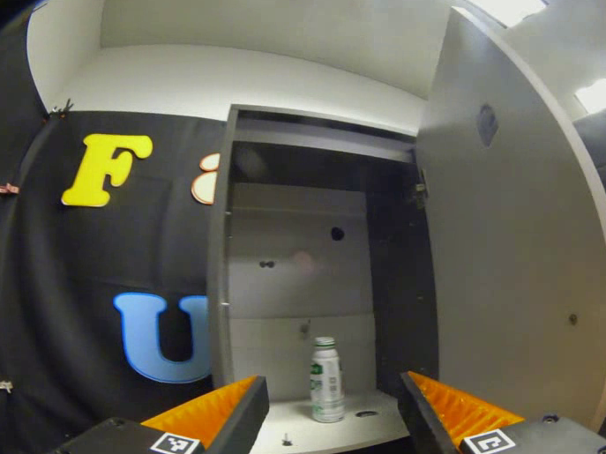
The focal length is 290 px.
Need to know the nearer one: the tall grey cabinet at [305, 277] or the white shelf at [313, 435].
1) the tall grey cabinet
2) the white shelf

2) the white shelf

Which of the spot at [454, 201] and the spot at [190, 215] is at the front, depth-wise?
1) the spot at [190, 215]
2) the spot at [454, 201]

2) the spot at [454, 201]

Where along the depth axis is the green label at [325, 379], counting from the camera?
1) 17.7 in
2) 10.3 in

1) 17.7 in

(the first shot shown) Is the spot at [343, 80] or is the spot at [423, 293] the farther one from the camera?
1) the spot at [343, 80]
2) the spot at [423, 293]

1) the spot at [343, 80]

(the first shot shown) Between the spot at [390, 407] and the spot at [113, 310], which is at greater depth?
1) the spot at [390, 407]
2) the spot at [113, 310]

2) the spot at [113, 310]

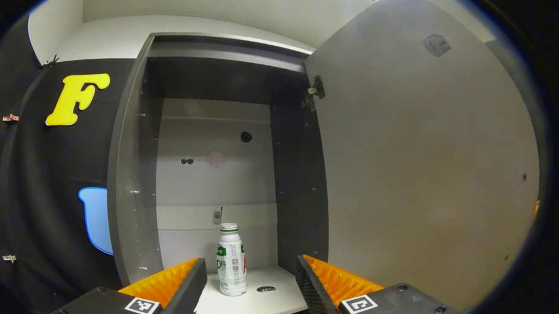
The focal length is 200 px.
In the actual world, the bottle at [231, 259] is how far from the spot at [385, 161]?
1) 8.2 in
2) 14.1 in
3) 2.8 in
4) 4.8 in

2) 14.1 in

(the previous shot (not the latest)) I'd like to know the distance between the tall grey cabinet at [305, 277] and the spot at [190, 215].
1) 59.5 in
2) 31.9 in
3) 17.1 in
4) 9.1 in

3) 17.1 in

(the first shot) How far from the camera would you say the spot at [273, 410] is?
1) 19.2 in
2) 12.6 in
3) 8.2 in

1) 19.2 in

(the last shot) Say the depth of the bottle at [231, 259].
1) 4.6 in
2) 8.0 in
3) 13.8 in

3) 13.8 in

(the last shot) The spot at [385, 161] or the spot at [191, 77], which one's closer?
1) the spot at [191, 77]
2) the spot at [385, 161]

2) the spot at [385, 161]

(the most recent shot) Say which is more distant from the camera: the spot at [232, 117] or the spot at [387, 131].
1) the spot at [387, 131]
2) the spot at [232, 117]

2) the spot at [232, 117]

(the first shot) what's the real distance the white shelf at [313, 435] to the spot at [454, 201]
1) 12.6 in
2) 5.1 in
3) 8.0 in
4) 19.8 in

4) 19.8 in

